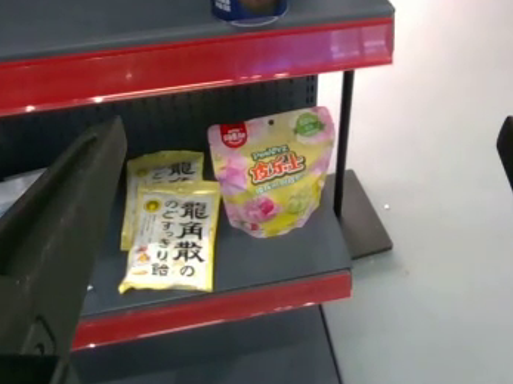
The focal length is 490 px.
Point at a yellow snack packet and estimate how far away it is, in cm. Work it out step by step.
Pixel: (170, 263)
Edge pixels: (135, 234), (213, 242)
Size in pixels = √((213 - 135)² + (242 - 234)²) = 78 px
Real size ≈ 11.9 cm
Depth = focal length · real size / size in pixels = 490 · 11.9 / 78 = 74.8 cm
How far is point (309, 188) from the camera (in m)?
0.73
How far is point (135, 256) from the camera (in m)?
0.71
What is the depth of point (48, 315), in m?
0.08
